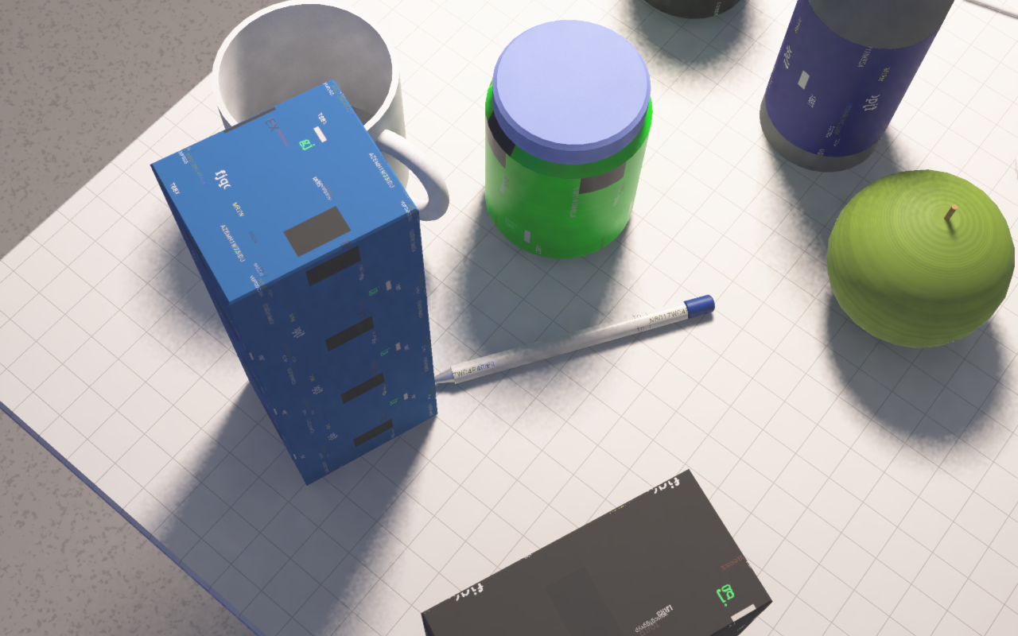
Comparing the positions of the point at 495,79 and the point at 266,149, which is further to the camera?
the point at 495,79

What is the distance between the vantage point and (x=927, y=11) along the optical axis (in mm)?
536

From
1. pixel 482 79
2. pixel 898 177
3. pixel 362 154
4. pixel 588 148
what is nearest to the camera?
pixel 362 154

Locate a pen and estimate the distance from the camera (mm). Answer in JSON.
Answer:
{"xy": [576, 340], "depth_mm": 594}

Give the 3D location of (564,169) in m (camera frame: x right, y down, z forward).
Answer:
(0.024, -0.066, 0.545)

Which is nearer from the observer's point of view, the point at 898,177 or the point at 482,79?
the point at 898,177

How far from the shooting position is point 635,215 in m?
0.634

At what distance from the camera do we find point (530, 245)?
0.609 meters

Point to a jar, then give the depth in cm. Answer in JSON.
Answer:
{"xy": [565, 137], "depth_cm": 53.2}

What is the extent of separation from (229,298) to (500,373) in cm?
22.2

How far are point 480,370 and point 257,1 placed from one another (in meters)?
1.285

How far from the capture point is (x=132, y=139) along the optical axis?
1.634 m

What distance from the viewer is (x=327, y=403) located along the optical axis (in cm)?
50.2

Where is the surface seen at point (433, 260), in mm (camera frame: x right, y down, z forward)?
(-38, -29, 621)

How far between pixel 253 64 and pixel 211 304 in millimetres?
119

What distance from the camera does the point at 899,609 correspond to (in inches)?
21.71

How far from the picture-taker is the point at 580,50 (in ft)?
1.809

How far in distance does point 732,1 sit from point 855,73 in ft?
0.426

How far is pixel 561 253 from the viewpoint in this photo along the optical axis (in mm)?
610
